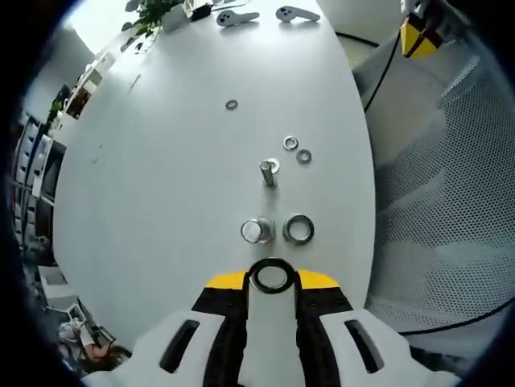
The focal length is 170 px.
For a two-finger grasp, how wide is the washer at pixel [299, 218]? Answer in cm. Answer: 3.5 cm
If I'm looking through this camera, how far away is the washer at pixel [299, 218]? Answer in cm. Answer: 19.4 cm
